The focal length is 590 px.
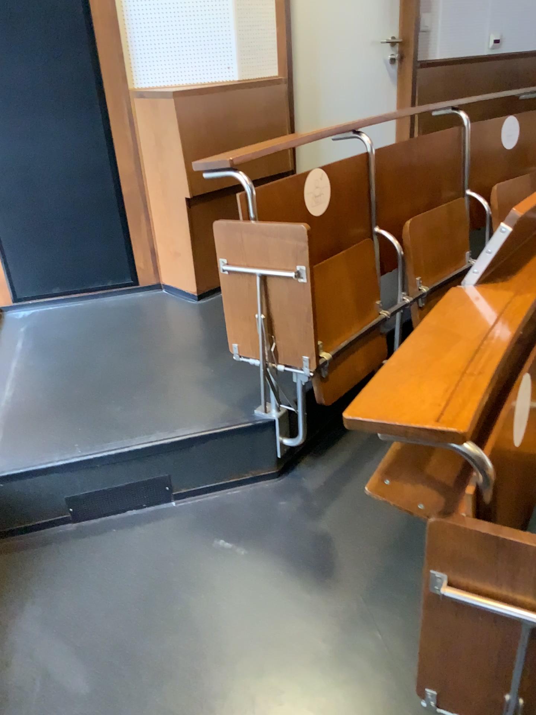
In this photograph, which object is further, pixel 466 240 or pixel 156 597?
pixel 466 240

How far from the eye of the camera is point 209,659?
4.48ft

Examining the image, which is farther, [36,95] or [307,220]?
[36,95]

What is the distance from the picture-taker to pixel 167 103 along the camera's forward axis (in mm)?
2449

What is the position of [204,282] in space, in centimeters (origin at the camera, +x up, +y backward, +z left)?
(32, -276, 29)

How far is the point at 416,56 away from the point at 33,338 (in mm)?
2566

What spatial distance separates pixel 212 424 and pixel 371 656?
2.58 ft

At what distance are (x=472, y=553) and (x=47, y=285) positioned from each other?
7.86 feet

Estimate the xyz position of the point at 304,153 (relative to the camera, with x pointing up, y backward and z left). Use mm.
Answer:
(796, -2402, -152)

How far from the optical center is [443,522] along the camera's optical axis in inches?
33.3

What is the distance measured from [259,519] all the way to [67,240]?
162 centimetres

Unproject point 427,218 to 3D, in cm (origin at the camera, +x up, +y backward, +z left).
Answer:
(52, -232, -63)

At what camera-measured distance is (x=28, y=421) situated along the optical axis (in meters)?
1.90

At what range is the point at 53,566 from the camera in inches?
64.7

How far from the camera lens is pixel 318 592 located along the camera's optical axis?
151 cm

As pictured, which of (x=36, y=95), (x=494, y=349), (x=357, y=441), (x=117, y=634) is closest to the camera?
(x=494, y=349)

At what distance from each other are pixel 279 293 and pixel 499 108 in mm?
1680

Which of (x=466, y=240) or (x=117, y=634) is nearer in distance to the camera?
(x=117, y=634)

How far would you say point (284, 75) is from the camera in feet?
9.10

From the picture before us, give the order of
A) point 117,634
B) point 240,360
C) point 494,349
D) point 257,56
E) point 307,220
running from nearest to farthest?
point 494,349 < point 117,634 < point 307,220 < point 240,360 < point 257,56

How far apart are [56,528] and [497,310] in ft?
4.57

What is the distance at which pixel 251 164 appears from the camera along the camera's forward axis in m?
2.51

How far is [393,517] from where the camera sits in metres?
1.73
